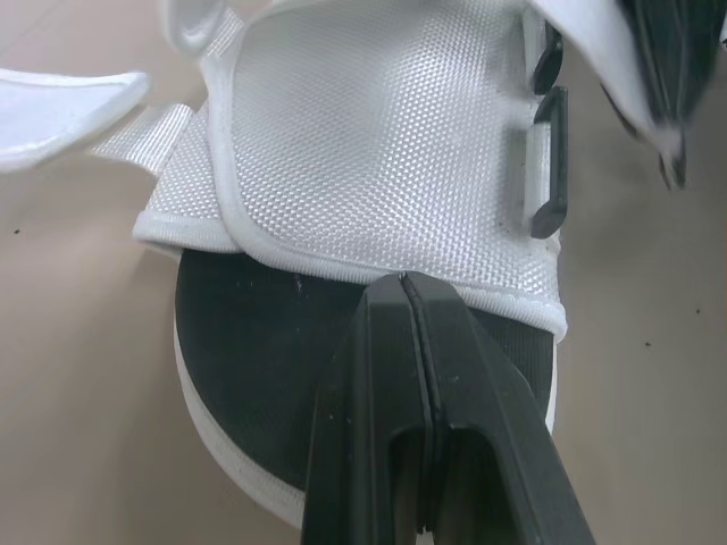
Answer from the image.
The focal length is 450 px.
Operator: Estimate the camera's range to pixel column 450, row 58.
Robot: 12.1 centimeters
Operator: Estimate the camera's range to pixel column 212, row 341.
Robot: 9.5 centimeters
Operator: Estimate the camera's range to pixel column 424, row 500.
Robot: 6.1 centimeters
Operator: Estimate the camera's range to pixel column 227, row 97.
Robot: 11.5 centimeters
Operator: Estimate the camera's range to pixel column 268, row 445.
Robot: 8.5 centimeters
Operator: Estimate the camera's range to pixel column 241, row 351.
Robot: 9.4 centimeters
